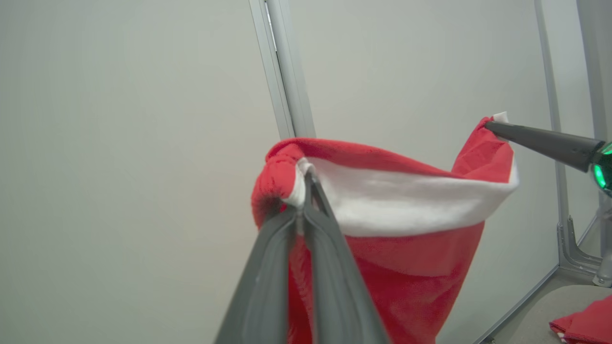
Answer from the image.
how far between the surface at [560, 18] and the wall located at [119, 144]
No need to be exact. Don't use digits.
one hundred twenty-three centimetres
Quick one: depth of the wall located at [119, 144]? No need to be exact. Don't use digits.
thirty-two centimetres
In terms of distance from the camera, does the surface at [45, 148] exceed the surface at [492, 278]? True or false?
false
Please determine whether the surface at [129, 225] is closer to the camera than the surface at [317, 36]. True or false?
true
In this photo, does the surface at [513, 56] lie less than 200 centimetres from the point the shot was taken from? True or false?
true
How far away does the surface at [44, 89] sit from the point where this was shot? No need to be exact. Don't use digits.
twenty-eight centimetres
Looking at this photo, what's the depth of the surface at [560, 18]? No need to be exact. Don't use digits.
seventy centimetres
